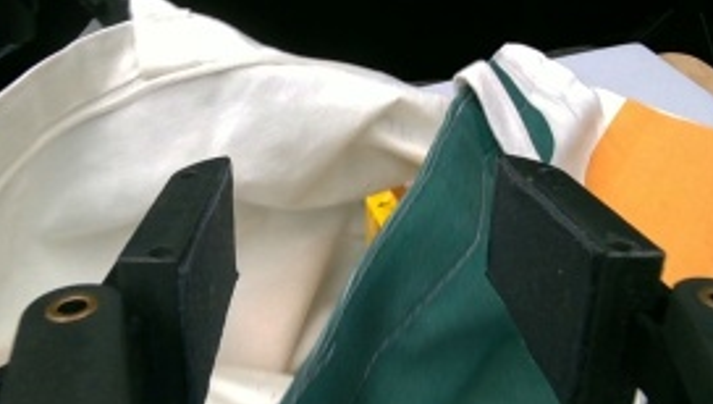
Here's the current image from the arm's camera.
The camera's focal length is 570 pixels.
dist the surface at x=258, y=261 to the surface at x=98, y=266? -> 7.4 cm or so.
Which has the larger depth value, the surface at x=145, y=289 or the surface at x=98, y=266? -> Probably the surface at x=98, y=266.
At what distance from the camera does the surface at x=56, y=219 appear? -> Around 21.5 cm.
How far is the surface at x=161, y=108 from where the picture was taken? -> Close to 21.6 cm.
